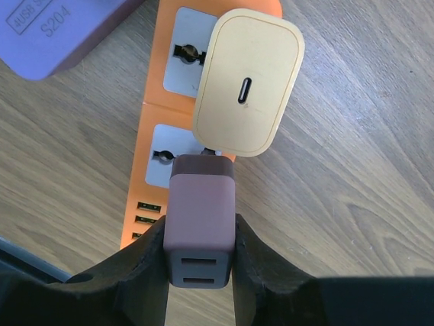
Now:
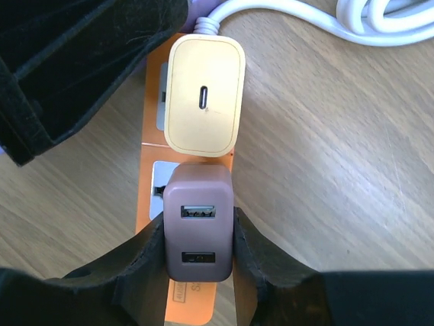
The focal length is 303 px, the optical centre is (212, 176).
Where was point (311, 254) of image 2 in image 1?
[355, 65]
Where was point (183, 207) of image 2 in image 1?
moved
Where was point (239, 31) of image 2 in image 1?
out of view
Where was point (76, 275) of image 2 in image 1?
on the gripper
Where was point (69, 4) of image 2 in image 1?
out of view
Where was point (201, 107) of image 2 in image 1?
moved
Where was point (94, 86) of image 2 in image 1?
moved
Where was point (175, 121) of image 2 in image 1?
moved
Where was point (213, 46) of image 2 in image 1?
moved
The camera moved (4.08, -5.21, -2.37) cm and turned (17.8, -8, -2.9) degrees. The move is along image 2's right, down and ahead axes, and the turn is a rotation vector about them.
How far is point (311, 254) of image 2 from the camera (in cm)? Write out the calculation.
Same point in image 1: (355, 65)
Lens distortion: small
Without the rotation = (355, 65) rotated by (-17.8, 8, 2.9) degrees = (403, 168)
Disparity in x = 403 - 311 = 92 px
Pixels from centre = 403 - 212 = 191 px
Depth = (focal length * move right - pixels from centre * move ahead) / disparity = (303 * 4.08 - 191 * (-2.37)) / 92 = (1236.24 - (-452.67)) / 92 = 1688.91 / 92 = 18.4 cm
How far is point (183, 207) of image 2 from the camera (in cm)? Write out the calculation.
Same point in image 1: it moved, so can't triangulate
Depth by eye ≈ 11.6 cm
